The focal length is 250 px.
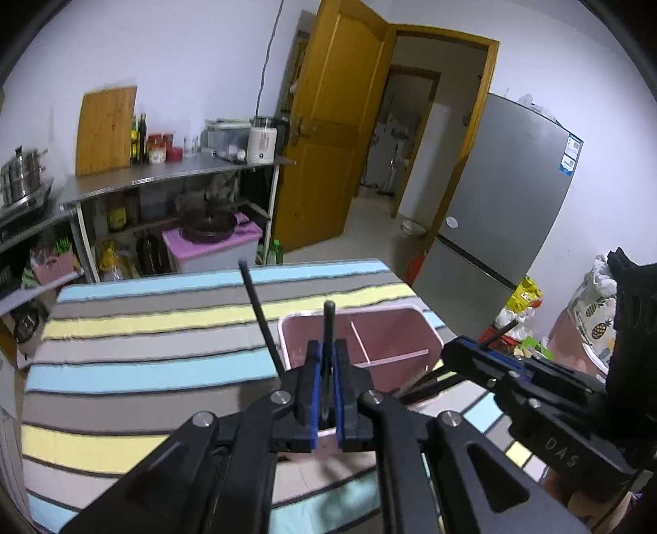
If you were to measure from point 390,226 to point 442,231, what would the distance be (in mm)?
1755

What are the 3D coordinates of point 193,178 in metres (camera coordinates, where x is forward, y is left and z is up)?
(1.258, 0.779, 0.610)

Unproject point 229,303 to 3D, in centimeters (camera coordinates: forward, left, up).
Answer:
(39.8, 15.9, -3.5)

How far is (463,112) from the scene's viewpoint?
1.968m

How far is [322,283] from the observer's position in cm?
50.5

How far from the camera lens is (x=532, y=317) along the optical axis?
41.26 inches

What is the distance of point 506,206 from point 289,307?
1016 mm

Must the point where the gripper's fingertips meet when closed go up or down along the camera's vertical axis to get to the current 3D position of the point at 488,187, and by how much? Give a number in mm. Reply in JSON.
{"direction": "up", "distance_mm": 447}

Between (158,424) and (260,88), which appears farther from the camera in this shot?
(260,88)

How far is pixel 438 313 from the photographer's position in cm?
125.0

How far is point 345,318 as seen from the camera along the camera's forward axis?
9.15 inches

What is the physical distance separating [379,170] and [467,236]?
3.000 m

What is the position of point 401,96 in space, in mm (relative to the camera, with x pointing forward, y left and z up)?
(2776, -1089, 2647)

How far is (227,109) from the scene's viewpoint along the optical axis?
46.59 inches

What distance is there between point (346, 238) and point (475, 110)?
1565mm

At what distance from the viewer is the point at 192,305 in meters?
0.372

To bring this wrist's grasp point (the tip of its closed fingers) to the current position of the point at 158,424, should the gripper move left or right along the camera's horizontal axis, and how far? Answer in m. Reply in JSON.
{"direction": "left", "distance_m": 0.188}

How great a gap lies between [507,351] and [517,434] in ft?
4.677

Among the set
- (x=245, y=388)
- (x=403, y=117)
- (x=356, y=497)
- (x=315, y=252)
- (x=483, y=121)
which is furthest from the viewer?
(x=403, y=117)

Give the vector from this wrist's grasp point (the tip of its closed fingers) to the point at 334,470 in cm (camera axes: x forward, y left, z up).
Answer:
(8.9, -1.0, -17.1)

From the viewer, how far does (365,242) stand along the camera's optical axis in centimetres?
231.9

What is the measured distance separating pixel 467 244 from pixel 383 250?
125.1cm

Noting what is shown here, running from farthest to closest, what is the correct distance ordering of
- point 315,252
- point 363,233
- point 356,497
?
point 363,233, point 315,252, point 356,497

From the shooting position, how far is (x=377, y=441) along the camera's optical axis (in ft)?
0.209

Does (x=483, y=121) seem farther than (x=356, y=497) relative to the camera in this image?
Yes

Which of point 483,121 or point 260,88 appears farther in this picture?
point 260,88

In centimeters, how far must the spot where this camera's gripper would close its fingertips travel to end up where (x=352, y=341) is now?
10.9
